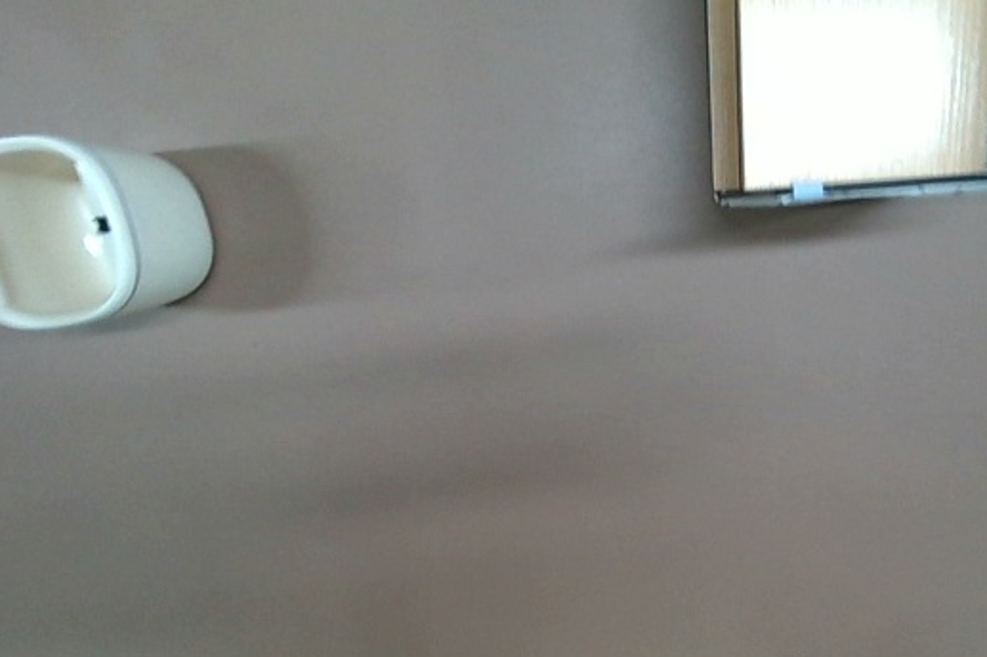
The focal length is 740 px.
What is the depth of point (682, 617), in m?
0.736
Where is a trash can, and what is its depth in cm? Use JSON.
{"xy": [94, 232], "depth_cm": 55.5}
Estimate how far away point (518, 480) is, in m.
0.701
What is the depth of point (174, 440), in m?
0.696
